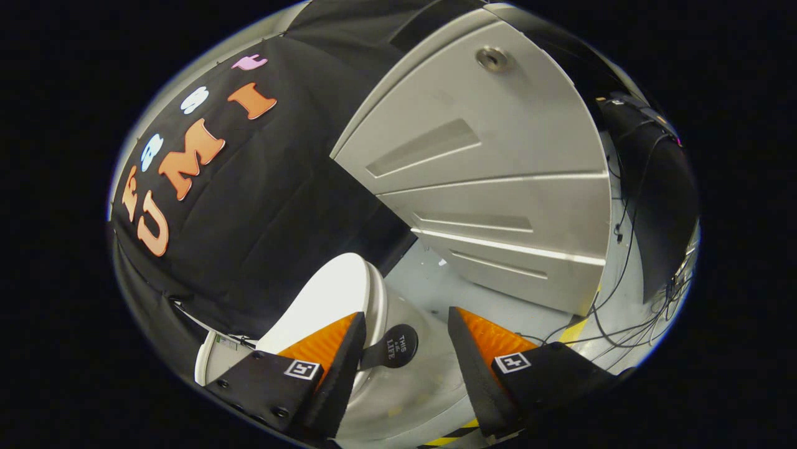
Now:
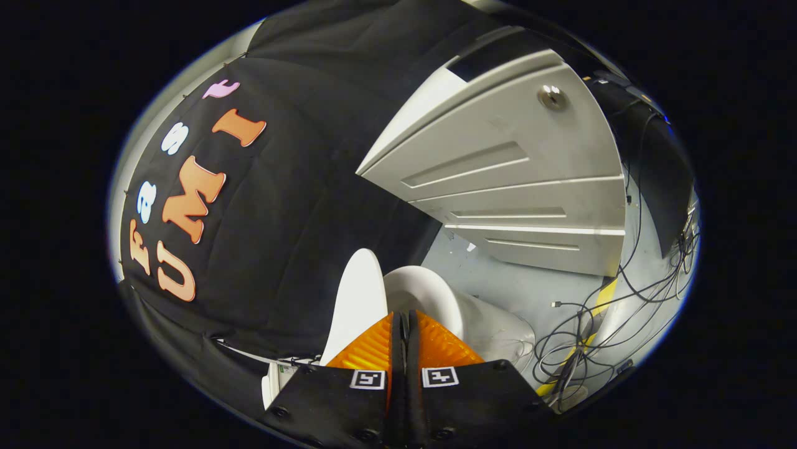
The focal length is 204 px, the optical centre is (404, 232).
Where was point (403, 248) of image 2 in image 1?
[378, 250]
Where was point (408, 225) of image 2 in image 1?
[386, 226]
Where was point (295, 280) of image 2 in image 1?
[261, 258]
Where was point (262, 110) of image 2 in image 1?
[277, 88]
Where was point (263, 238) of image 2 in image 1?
[241, 210]
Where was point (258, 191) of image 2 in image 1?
[249, 163]
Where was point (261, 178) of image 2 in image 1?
[256, 151]
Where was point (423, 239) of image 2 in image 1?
[399, 245]
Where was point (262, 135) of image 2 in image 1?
[269, 111]
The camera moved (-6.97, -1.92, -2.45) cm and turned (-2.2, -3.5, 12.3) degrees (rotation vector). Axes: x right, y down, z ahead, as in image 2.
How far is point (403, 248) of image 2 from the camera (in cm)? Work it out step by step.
In image 1: (378, 250)
Lens distortion: small
With the camera's turn undone = (378, 250) rotated by (2.2, 3.5, -12.3) degrees = (394, 246)
Parallax in x = 394 - 403 = -9 px, too small to triangulate
Depth ≈ 123.4 cm
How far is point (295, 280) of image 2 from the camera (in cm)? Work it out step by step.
In image 1: (261, 258)
Lens distortion: too large to triangulate
Depth ≈ 94.0 cm
